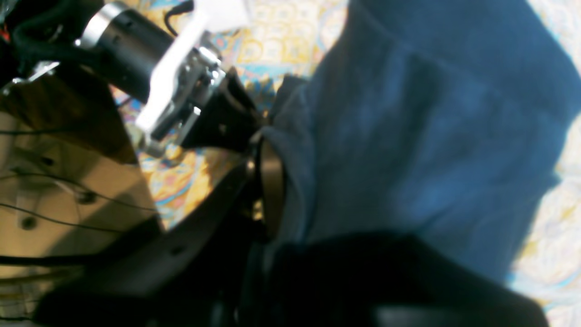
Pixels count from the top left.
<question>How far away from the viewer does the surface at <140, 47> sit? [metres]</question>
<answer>Approximately 0.172 metres.</answer>
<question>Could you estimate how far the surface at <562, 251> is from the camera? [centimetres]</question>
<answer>Around 17.3 centimetres.</answer>
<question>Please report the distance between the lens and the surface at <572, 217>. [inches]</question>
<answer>Its depth is about 7.0 inches.</answer>
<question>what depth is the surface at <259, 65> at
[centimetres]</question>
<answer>The surface at <259, 65> sits about 27.7 centimetres away.</answer>
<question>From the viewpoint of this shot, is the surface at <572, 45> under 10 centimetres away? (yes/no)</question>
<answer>no</answer>
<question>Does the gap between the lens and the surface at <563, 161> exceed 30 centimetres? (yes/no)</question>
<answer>no</answer>
